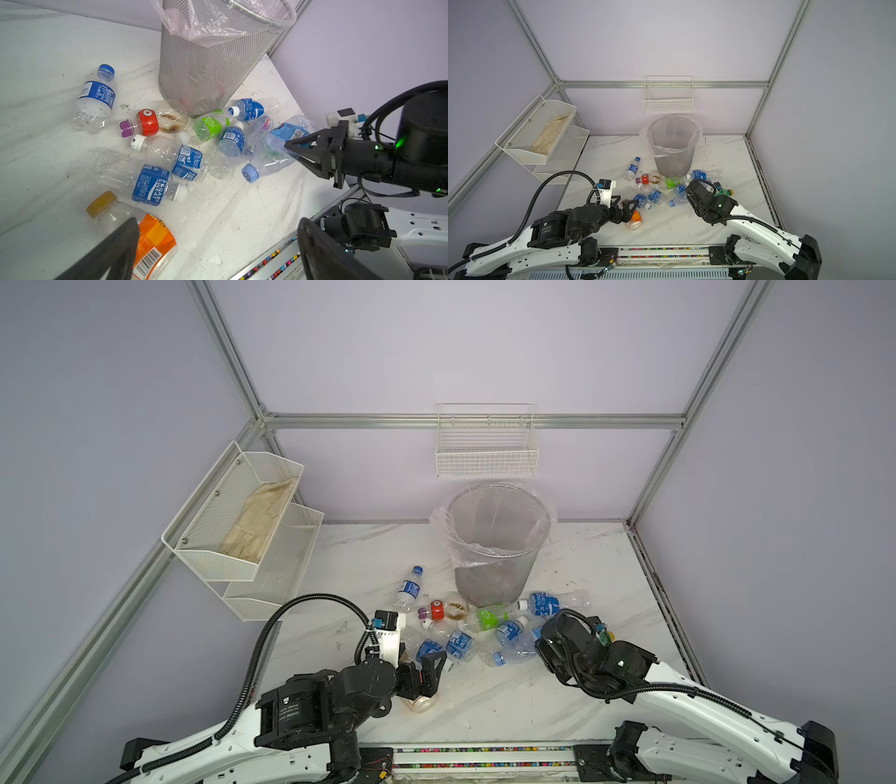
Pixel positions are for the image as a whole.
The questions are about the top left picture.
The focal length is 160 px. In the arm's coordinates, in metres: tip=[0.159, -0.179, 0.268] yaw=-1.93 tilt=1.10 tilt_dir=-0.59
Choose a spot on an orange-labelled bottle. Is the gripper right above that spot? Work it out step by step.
Orange-labelled bottle: at (155, 242)
Going straight down, the gripper lands at: (164, 243)
Error right in the picture: about -0.014 m
Error up in the picture: about 0.002 m
Picture right, in the arm's axes = (cos(yaw), sin(yaw)) = (cos(-1.93), sin(-1.93)) = (-0.352, -0.936)
Picture up, in the arm's axes = (-sin(yaw), cos(yaw)) = (0.936, -0.352)
Move = error right * picture right + error up * picture up = -0.014 * (-0.352, -0.936) + 0.002 * (0.936, -0.352) = (0.007, 0.012) m
Goal = tip + move = (0.159, -0.179) + (0.007, 0.012) = (0.166, -0.167) m
Length of the move = sqrt(0.007^2 + 0.012^2) = 0.014 m
Lined up (within 0.02 m)? 0.014 < 0.02, so yes
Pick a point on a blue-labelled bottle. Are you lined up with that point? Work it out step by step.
Blue-labelled bottle: at (150, 184)
Going straight down, the gripper lands at: (164, 243)
Error right in the picture: about -0.042 m
Error up in the picture: about 0.079 m
Picture right, in the arm's axes = (cos(yaw), sin(yaw)) = (cos(-1.93), sin(-1.93)) = (-0.352, -0.936)
Picture up, in the arm's axes = (-sin(yaw), cos(yaw)) = (0.936, -0.352)
Move = error right * picture right + error up * picture up = -0.042 * (-0.352, -0.936) + 0.079 * (0.936, -0.352) = (0.089, 0.012) m
Goal = tip + move = (0.159, -0.179) + (0.089, 0.012) = (0.248, -0.167) m
Length of the move = sqrt(0.089^2 + 0.012^2) = 0.090 m
Lined up (within 0.02 m)? 0.090 >= 0.02, so no
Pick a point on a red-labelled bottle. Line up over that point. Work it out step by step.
Red-labelled bottle: at (145, 123)
Going straight down, the gripper lands at: (164, 243)
Error right in the picture: about -0.077 m
Error up in the picture: about 0.201 m
Picture right, in the arm's axes = (cos(yaw), sin(yaw)) = (cos(-1.93), sin(-1.93)) = (-0.352, -0.936)
Picture up, in the arm's axes = (-sin(yaw), cos(yaw)) = (0.936, -0.352)
Move = error right * picture right + error up * picture up = -0.077 * (-0.352, -0.936) + 0.201 * (0.936, -0.352) = (0.215, 0.001) m
Goal = tip + move = (0.159, -0.179) + (0.215, 0.001) = (0.374, -0.178) m
Length of the move = sqrt(0.215^2 + 0.001^2) = 0.215 m
Lined up before moving (within 0.02 m)? 0.215 >= 0.02, so no
